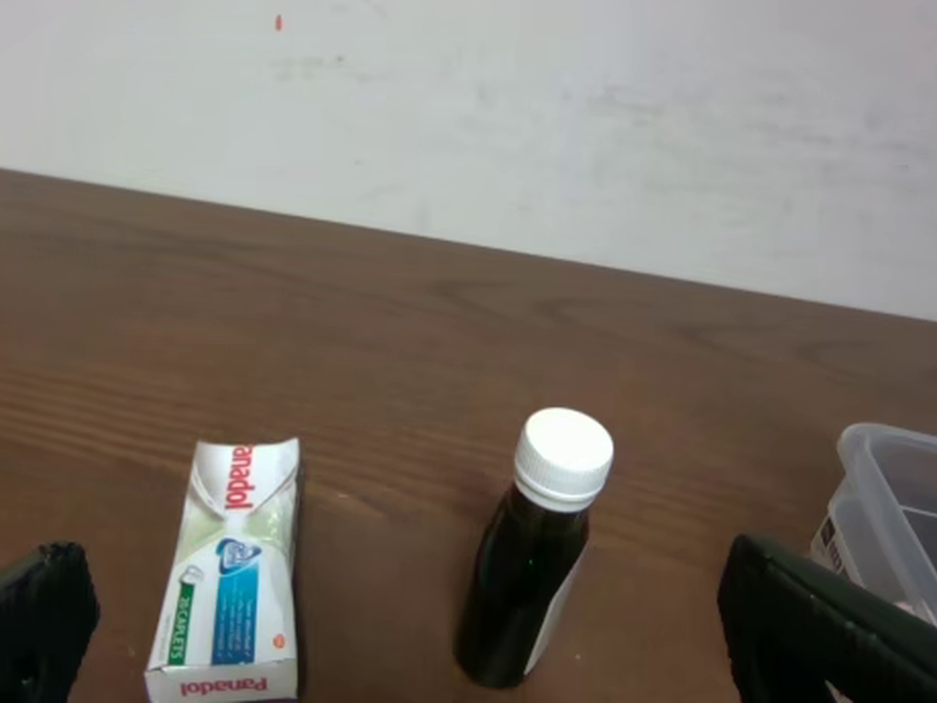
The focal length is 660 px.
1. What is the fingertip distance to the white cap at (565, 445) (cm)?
It's 13.1 centimetres.
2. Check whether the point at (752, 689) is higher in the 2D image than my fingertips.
No.
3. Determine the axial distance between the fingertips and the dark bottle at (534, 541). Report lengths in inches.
3.8 inches more.
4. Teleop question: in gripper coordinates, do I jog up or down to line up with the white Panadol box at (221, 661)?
It's down.
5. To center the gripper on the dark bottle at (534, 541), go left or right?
Pretty sure it's right.
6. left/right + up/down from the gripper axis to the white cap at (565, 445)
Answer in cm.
The gripper should go 5.6 centimetres right and 5.3 centimetres down.
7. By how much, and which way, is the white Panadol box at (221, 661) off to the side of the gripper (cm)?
Roughly 5.8 centimetres left.
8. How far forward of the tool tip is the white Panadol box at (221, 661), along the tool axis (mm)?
I'd say 82 millimetres.
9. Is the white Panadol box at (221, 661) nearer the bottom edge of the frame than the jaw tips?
Yes.
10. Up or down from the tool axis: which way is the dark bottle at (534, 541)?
The gripper should go down.
